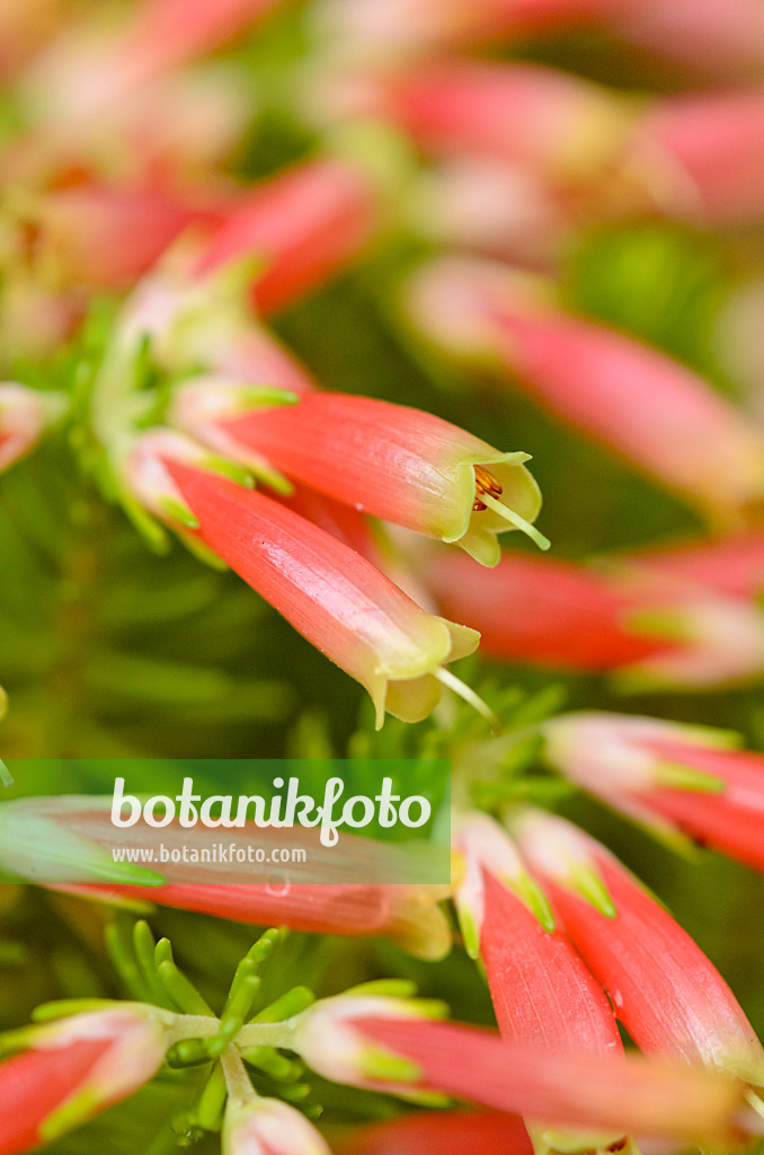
distance from camera to pixel 34,226 = 11.1 centimeters.
lens-to-flower tube at 509,1072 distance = 8.1 centimeters.
pixel 123,206 vs pixel 748,811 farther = Pixel 123,206.
pixel 487,779 distance from lens = 10.2 centimeters.
